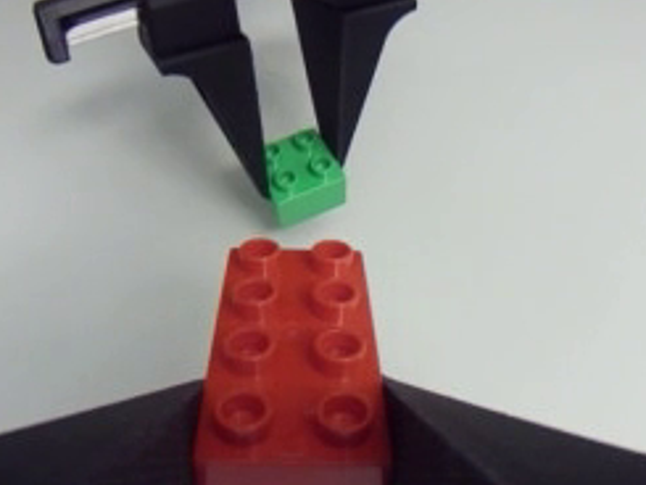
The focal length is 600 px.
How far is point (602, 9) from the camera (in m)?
0.436
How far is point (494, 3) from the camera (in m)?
0.427
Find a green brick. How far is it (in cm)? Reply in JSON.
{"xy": [304, 180], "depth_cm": 24.4}
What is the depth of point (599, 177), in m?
0.309
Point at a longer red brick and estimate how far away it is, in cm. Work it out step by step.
Location: (291, 378)
Edge pixels: (204, 384), (381, 384)
Size in pixels = 381 − 204 = 177 px
True size ≈ 3.2 cm
Distance = focal length × true size ÷ size in pixels = 600 × 3.2 ÷ 177 = 10.8 cm
